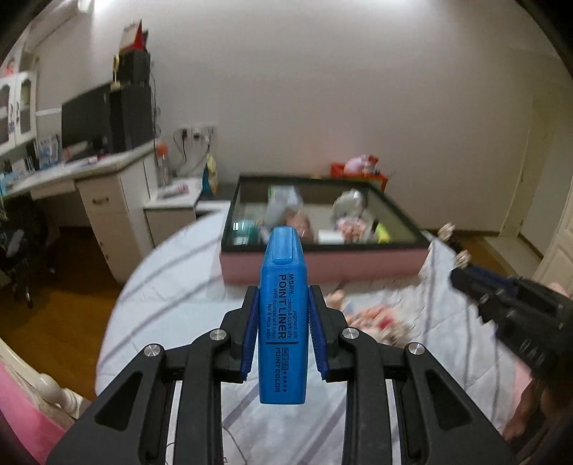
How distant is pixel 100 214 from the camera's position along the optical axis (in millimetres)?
813

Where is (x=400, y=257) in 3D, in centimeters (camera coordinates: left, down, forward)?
(-15.5, 2.8, 25.7)

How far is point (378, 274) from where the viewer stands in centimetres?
26.9

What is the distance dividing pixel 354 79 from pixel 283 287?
1437mm

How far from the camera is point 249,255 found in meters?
0.234

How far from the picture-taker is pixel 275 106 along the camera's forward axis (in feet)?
3.716

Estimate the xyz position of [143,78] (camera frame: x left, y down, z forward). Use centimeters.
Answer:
(75.0, -86.1, 79.5)

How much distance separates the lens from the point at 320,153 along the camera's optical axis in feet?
4.314

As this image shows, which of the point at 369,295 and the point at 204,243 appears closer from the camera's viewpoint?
the point at 369,295

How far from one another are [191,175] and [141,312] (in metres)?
1.255

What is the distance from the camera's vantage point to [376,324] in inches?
7.16

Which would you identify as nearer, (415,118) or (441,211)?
(415,118)

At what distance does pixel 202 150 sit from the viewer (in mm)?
1208

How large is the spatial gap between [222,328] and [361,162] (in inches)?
51.63

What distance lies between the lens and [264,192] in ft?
1.401

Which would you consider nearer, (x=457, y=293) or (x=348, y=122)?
(x=457, y=293)

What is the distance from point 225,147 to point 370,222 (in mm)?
1109
